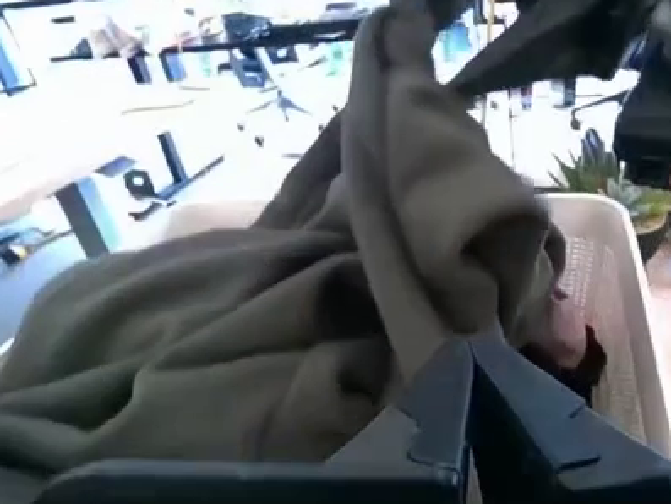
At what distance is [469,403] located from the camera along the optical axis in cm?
7.9

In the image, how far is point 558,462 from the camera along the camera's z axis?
0.183 ft

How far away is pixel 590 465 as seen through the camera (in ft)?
0.18

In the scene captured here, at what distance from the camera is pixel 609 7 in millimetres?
206

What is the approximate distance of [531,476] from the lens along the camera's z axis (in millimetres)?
60

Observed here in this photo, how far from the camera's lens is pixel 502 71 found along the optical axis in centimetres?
20.7

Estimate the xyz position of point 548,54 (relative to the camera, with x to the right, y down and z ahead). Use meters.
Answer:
(0.084, -0.078, 0.210)

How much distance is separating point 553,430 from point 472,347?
1.32 inches

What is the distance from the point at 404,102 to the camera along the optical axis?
197mm

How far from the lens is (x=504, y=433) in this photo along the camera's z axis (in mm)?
71

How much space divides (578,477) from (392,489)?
0.03 m

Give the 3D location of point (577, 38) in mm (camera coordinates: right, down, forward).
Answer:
(96, -85, 209)

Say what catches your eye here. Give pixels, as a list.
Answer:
- olive garment (425,36)
